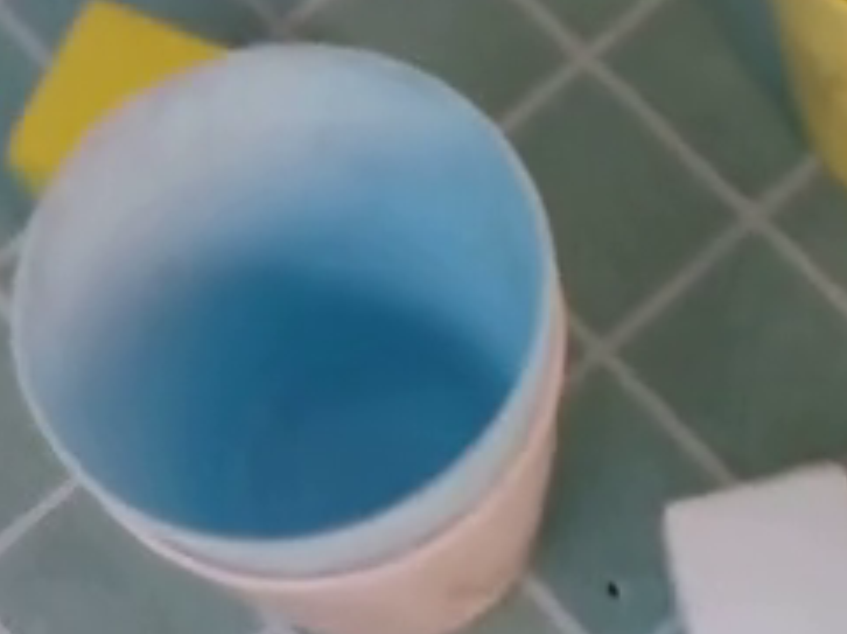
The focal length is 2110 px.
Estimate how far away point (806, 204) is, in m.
0.40
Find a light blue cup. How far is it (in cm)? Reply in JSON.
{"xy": [292, 327], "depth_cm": 35.9}
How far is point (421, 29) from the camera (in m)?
0.42
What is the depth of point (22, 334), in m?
0.29
